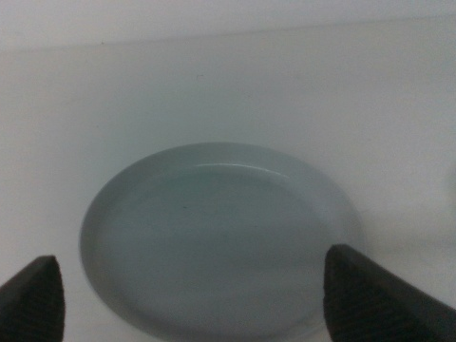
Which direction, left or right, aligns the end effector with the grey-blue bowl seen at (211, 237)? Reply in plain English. The lateral correction needed for the grey-blue bowl seen at (211, 237) is to the right.
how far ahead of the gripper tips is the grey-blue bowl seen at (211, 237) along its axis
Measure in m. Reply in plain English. The forward distance from the fingertips along the gripper's axis to the grey-blue bowl seen at (211, 237) is 0.17 m.
